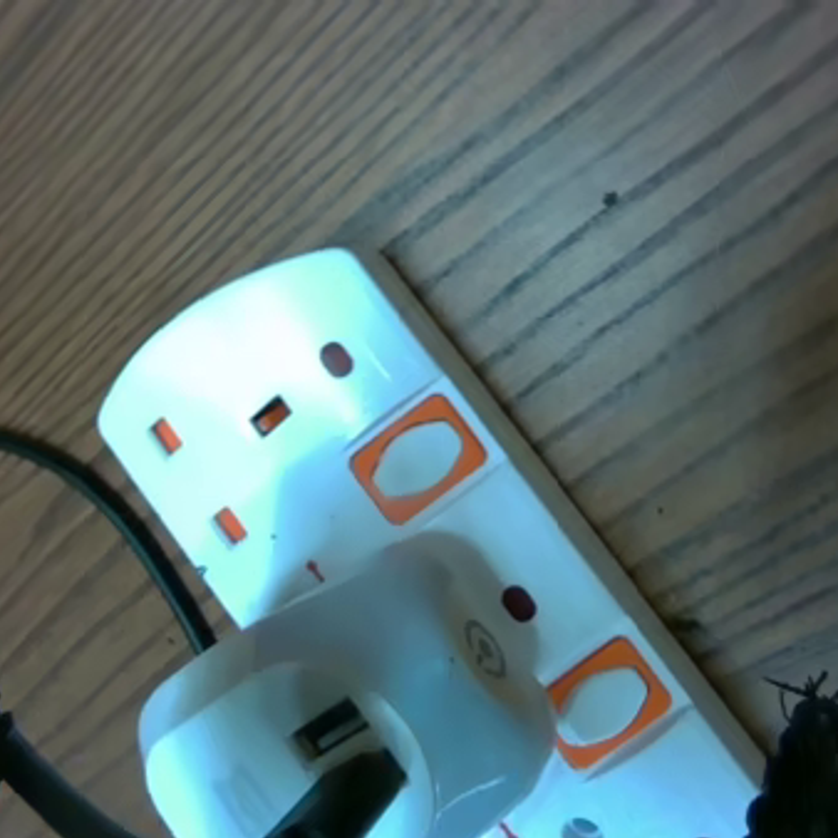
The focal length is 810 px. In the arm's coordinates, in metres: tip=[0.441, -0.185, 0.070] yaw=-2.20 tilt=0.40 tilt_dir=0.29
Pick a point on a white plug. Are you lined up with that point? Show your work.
White plug: at (353, 695)
Going straight down, the gripper lands at: (439, 658)
Offset right in the image ≈ -0.013 m
Offset up in the image ≈ -0.006 m
Image right, in the arm's axes = (cos(yaw), sin(yaw)) = (cos(-2.20), sin(-2.20)) = (-0.589, -0.808)
Image up, in the arm's axes = (-sin(yaw), cos(yaw)) = (0.808, -0.589)
Move = offset right × image right + offset up × image up = -0.013 × (-0.589, -0.808) + (-0.006) × (0.808, -0.589) = (0.003, 0.014) m
New position = tip + move = (0.441, -0.185) + (0.003, 0.014) = (0.444, -0.171) m
Length of the move = √(0.003² + 0.014²) = 0.014 m
Lined up (within 0.02 m)? 0.014 < 0.02, so yes
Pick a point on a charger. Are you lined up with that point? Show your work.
Charger: at (330, 814)
Going straight down, the gripper lands at: (439, 658)
Offset right in the image ≈ -0.011 m
Offset up in the image ≈ -0.017 m
Image right, in the arm's axes = (cos(yaw), sin(yaw)) = (cos(-2.20), sin(-2.20)) = (-0.589, -0.808)
Image up, in the arm's axes = (-sin(yaw), cos(yaw)) = (0.808, -0.589)
Move = offset right × image right + offset up × image up = -0.011 × (-0.589, -0.808) + (-0.017) × (0.808, -0.589) = (-0.007, 0.019) m
New position = tip + move = (0.441, -0.185) + (-0.007, 0.019) = (0.434, -0.166) m
Length of the move = √((-0.007)² + 0.019²) = 0.02025 m
Lined up (within 0.02 m)? 0.02025 ≥ 0.02, so no
